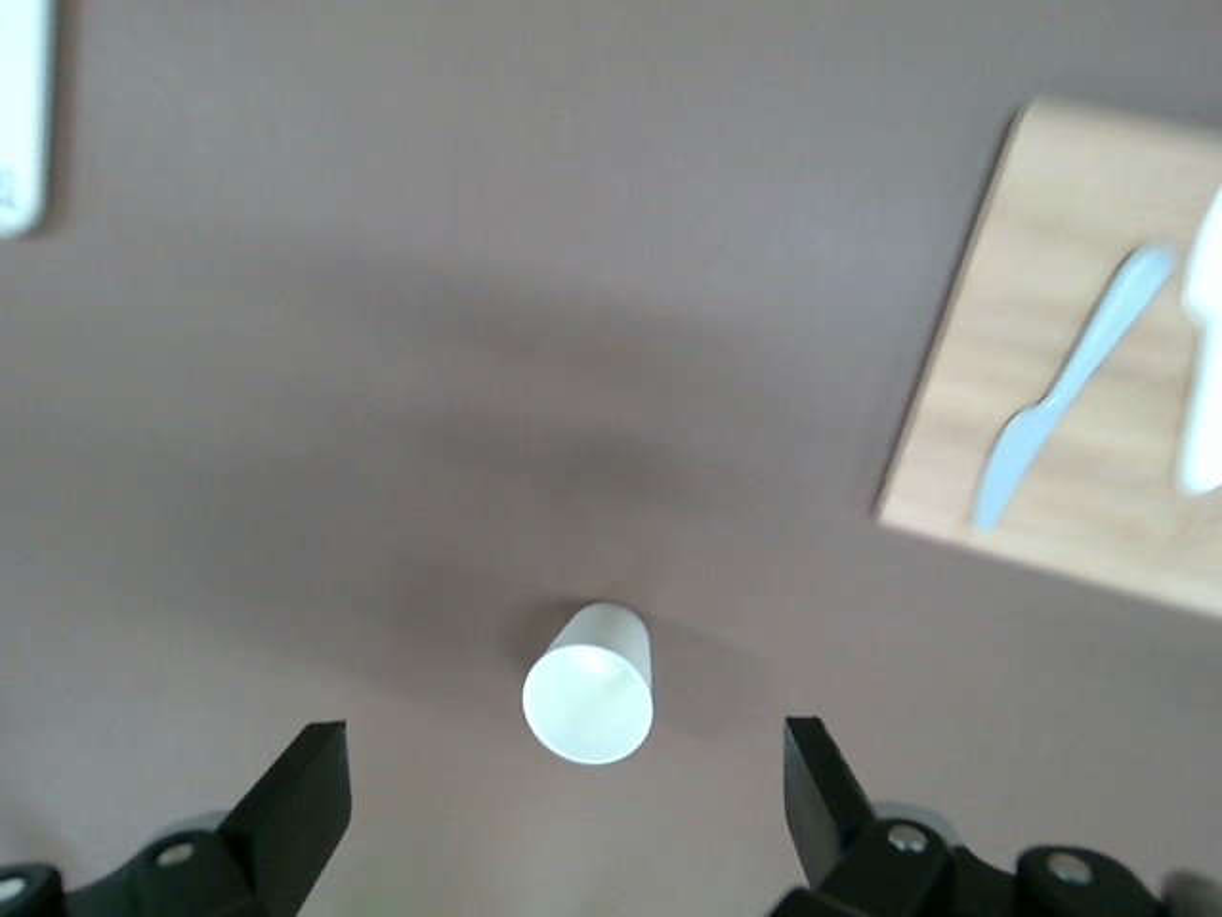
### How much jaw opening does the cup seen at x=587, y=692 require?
Around 7.2 cm across.

